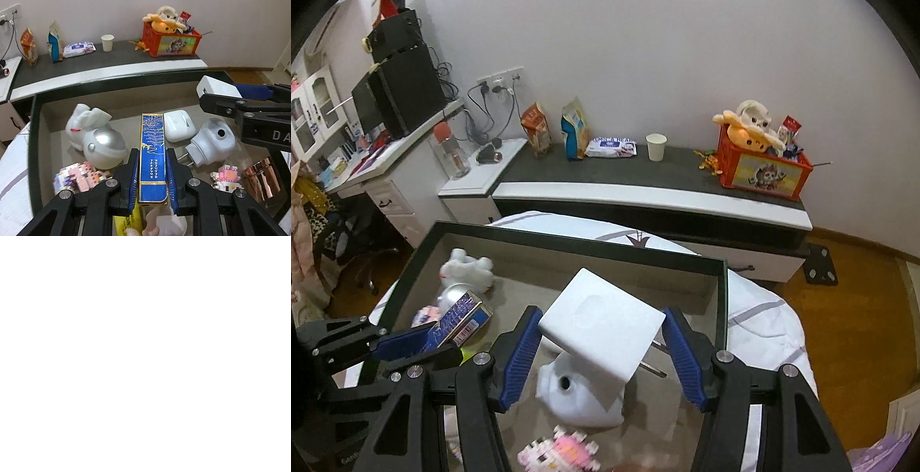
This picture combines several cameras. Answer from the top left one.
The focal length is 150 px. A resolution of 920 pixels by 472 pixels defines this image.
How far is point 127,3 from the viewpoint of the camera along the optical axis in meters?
0.73

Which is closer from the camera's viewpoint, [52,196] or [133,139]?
[52,196]

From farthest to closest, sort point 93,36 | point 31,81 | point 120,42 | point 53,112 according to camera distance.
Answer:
point 120,42 → point 93,36 → point 31,81 → point 53,112

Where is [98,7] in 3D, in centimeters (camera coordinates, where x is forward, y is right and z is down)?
(69.1, -27.7, -63.6)

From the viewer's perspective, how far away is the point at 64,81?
65.4 centimetres

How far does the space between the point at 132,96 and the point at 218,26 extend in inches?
52.23

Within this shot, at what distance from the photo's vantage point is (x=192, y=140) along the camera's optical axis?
6.60 inches

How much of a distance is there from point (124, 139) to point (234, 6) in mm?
1452

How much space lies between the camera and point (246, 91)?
0.512ft

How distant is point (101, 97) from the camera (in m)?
0.18

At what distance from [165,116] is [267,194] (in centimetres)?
17.1

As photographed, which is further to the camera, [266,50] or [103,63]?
[266,50]

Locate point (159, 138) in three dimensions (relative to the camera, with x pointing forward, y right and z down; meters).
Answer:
(0.114, 0.010, 0.015)

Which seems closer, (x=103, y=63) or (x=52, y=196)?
(x=52, y=196)

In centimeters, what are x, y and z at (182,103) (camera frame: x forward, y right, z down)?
(23.5, 5.8, -2.2)

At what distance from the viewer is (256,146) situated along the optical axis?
18.0 centimetres

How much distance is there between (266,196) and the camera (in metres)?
0.12

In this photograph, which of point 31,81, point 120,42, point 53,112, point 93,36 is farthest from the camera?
point 120,42

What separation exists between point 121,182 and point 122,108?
0.458 feet

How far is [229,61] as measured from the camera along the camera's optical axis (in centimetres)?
152.2

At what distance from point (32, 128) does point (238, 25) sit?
1668mm

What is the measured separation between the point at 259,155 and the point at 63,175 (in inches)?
9.94

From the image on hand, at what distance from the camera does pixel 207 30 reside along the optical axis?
1.08m
